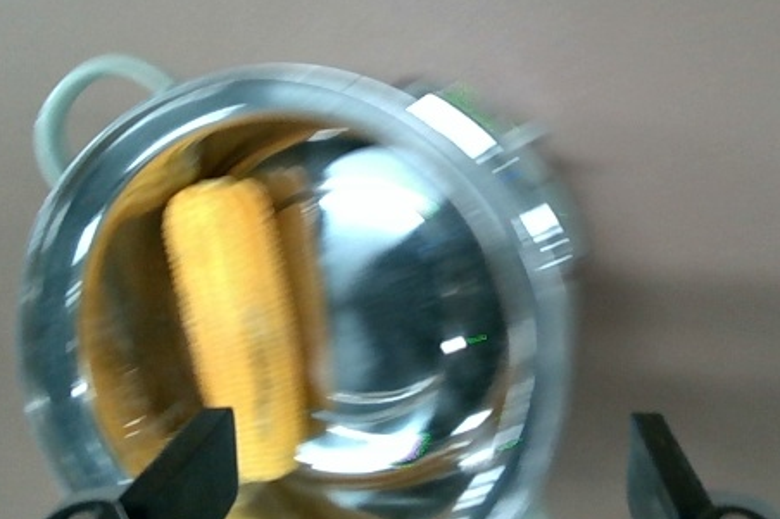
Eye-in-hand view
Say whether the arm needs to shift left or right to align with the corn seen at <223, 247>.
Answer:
left
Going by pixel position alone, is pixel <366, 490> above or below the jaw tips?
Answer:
below
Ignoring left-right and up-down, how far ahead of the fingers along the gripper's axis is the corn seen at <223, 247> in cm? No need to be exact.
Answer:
15
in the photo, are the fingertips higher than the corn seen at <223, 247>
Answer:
no
